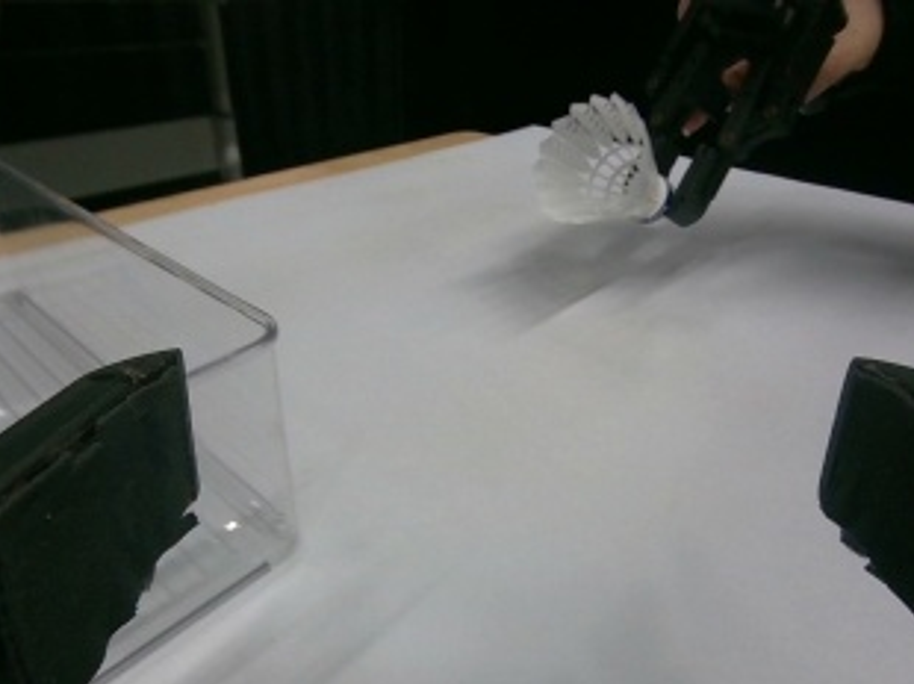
Input: I'd like to know the width of the white shuttlecock. Answer in inches. Tell me briefly.
Output: Best guess: 2.3 inches.
Input: What is the depth value of the white shuttlecock? Answer in inches. Tell me briefly.
Output: About 13.0 inches.
